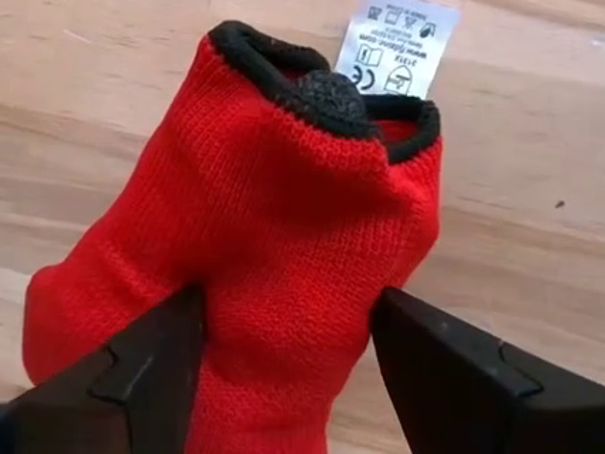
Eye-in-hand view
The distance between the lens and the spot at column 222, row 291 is 9.3 centimeters.
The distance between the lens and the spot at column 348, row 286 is 9.2 centimeters.
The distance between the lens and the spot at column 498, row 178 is 12.9 centimeters.
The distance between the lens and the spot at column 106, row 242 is 9.6 centimeters.
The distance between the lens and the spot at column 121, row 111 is 12.7 centimeters.
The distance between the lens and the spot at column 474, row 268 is 13.5 centimeters.
